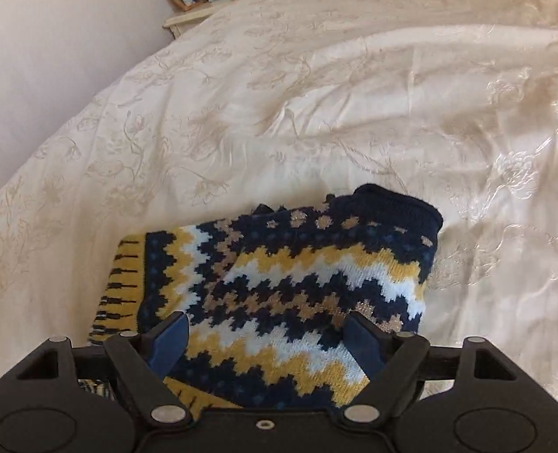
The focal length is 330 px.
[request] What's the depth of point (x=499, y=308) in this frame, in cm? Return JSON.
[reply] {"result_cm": 18.3}
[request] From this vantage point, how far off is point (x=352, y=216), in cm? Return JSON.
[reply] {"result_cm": 21.3}
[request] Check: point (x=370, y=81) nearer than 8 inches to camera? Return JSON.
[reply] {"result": false}
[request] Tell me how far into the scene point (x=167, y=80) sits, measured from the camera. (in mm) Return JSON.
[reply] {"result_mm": 527}
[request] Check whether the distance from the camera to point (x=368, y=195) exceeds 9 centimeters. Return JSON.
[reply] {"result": true}
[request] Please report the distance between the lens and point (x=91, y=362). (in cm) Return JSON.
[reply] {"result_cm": 7.9}
